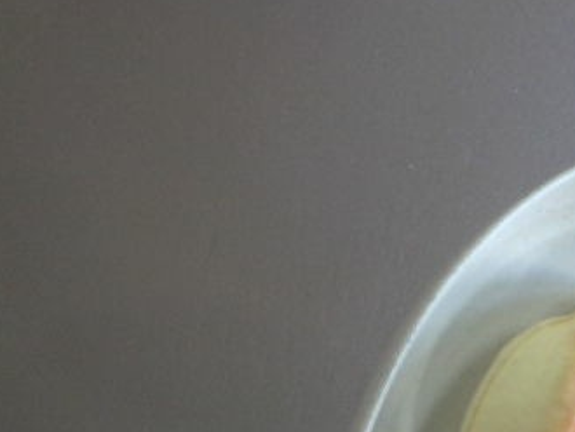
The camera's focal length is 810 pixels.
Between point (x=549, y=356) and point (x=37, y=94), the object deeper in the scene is point (x=37, y=94).
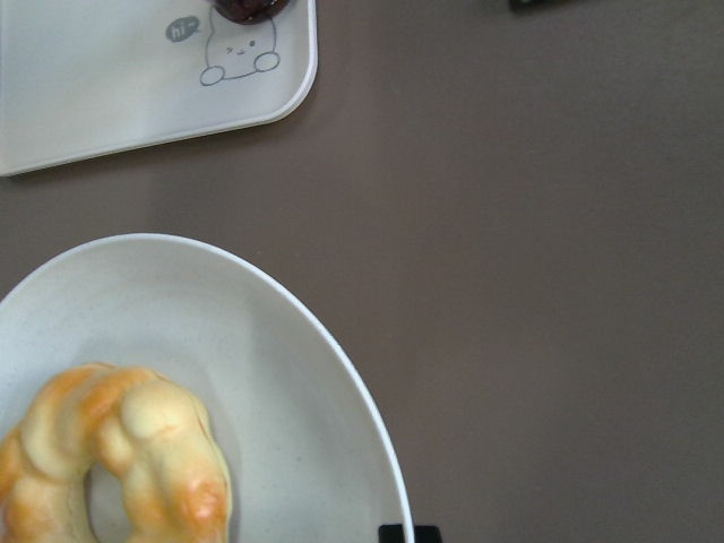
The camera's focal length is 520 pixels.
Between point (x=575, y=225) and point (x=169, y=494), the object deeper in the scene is point (x=575, y=225).
